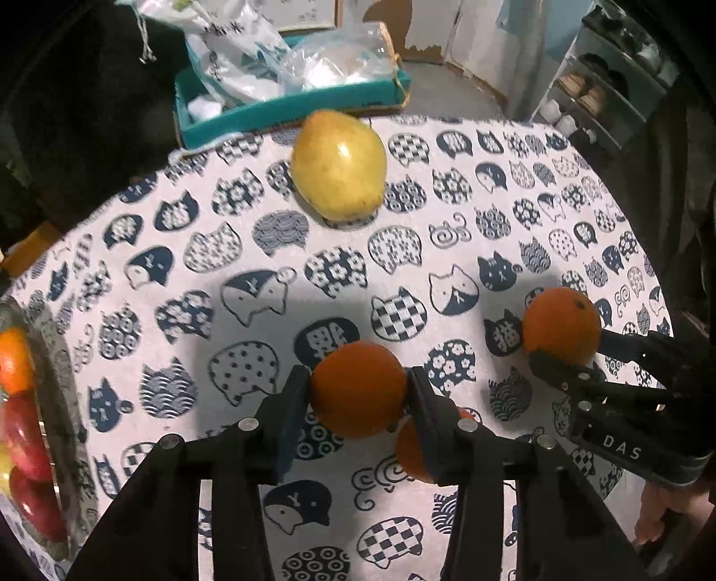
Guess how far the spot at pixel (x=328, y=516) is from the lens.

4.8 in

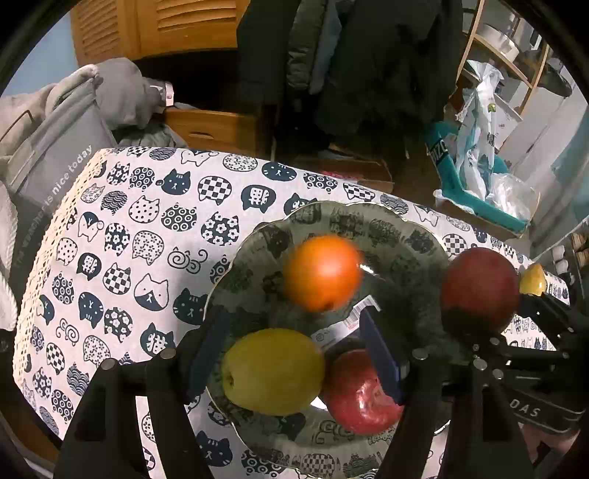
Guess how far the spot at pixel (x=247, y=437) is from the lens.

4.9 in

